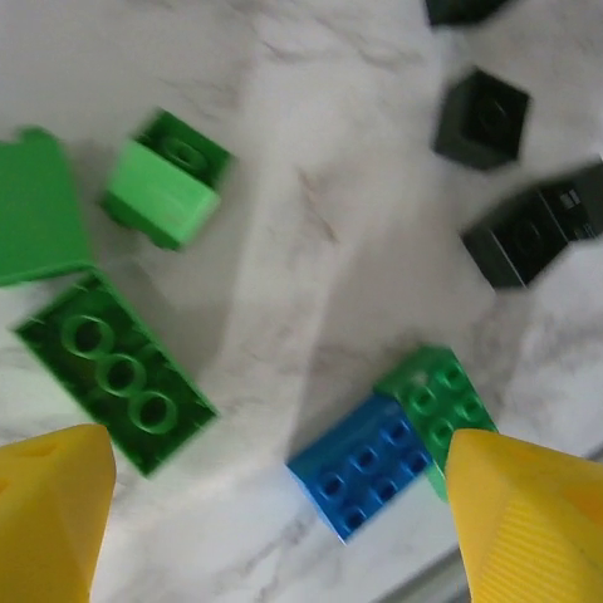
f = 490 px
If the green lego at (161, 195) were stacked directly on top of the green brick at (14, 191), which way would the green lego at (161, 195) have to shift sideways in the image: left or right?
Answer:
left
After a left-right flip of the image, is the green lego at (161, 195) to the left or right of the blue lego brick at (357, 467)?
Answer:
right
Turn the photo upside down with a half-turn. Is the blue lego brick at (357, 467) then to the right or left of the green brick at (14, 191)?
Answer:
left
